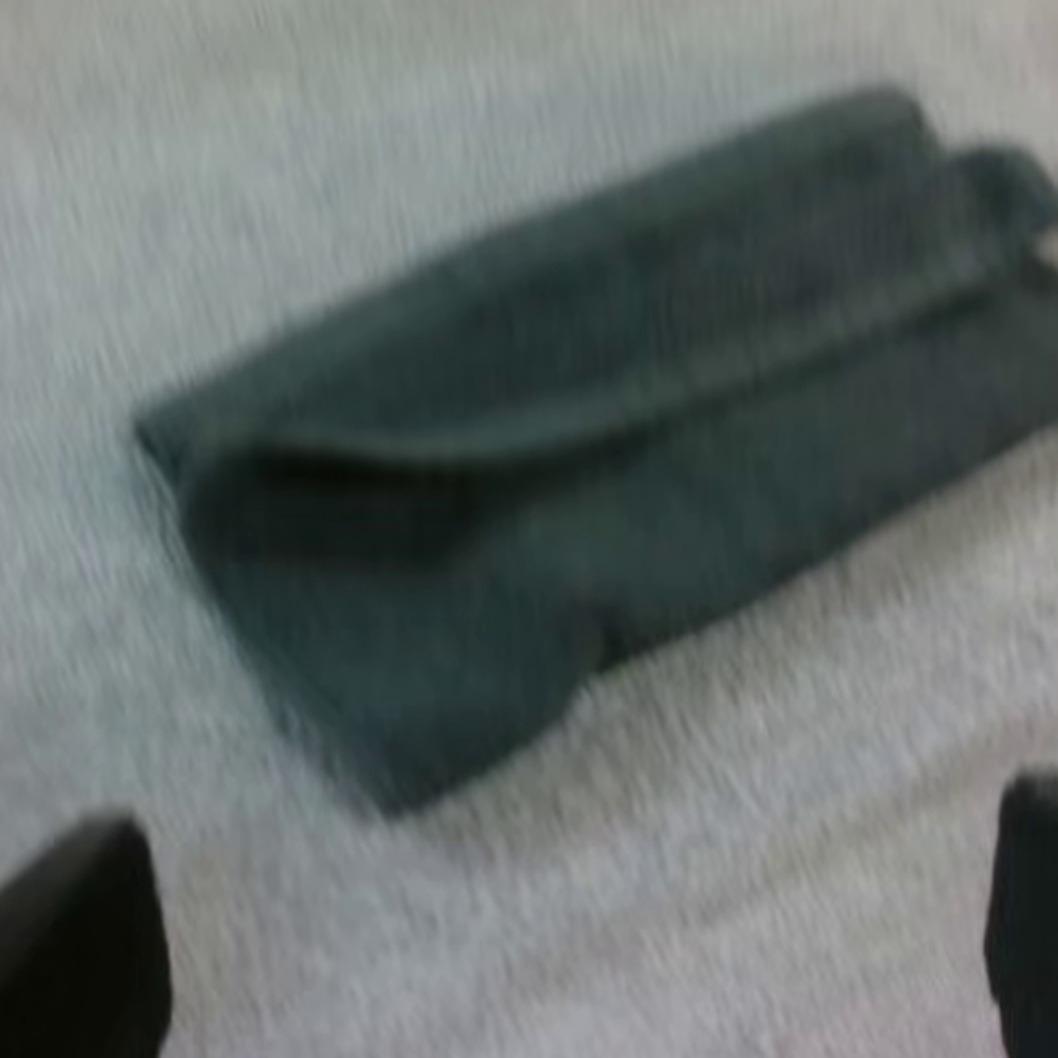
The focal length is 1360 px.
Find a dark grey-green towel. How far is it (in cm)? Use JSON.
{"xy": [539, 458], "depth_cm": 37.1}
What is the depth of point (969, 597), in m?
0.404
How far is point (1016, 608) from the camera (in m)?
0.408
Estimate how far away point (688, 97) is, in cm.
44.8
